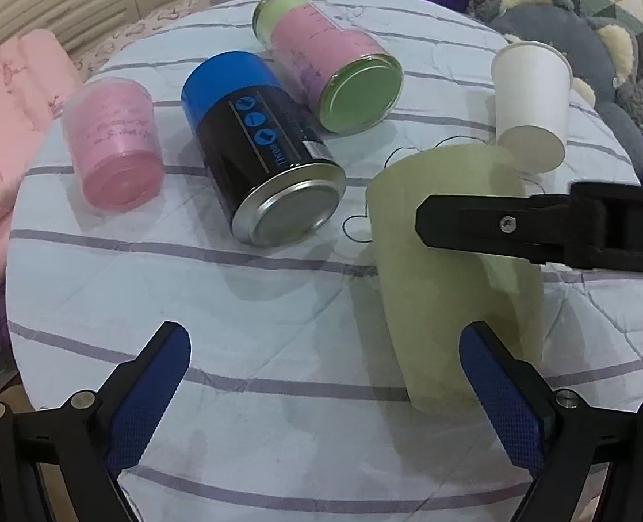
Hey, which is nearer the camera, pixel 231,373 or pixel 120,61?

Pixel 231,373.

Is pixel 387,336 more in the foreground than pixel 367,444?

No.

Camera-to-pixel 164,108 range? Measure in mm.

246mm.

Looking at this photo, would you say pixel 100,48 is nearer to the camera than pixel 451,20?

No.

